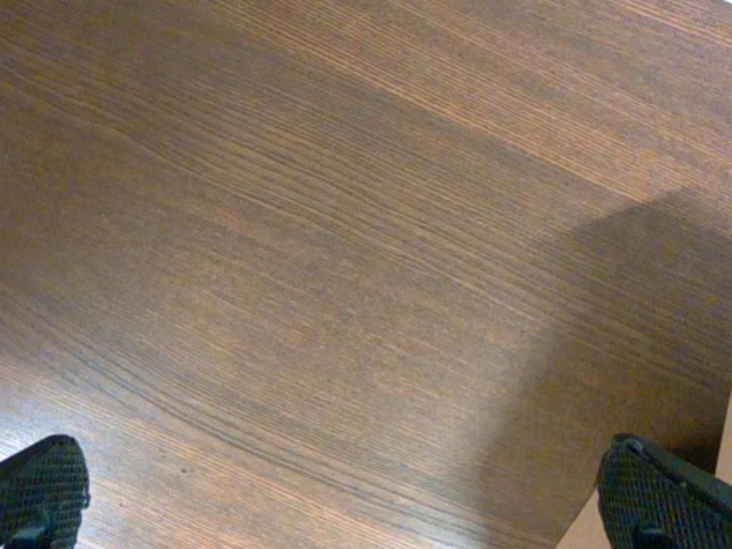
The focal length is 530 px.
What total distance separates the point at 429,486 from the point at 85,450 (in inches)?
9.46

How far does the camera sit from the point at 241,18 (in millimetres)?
361

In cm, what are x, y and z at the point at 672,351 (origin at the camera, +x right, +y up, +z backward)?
(21.2, -5.3, -36.9)

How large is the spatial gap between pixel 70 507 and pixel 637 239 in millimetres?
373

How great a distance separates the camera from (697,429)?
0.369 metres

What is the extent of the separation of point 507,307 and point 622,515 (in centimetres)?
28.2

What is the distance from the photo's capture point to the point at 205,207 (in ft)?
1.182

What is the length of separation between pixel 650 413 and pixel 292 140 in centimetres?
31.0

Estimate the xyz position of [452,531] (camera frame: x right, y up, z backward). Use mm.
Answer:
(59, -178, -365)

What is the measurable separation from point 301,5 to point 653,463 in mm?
365

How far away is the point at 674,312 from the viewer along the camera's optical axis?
36.9 centimetres

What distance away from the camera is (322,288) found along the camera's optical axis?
1.189ft

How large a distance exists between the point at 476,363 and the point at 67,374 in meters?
0.284

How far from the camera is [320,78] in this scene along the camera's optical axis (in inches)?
14.27

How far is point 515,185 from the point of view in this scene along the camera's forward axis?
36.6cm

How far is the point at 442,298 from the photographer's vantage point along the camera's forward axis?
36.5 centimetres

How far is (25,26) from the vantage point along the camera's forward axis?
1.173 feet

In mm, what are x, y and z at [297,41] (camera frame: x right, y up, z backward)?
(-47, 161, -362)
